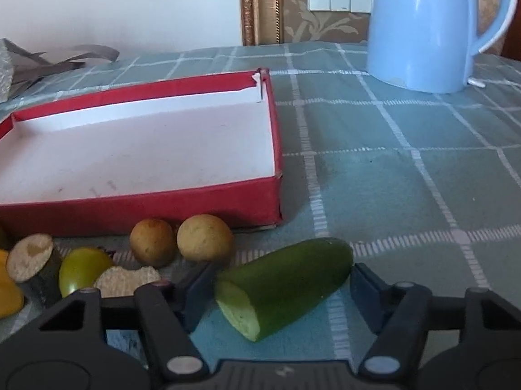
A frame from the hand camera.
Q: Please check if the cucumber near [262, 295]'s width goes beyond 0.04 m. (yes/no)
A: No
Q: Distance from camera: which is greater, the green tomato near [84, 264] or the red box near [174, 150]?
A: The red box
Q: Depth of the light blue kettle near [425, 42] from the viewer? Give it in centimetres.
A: 36.6 cm
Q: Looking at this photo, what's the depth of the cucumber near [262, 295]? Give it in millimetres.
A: 118 mm
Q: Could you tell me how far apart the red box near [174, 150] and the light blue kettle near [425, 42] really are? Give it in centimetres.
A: 32.1 cm
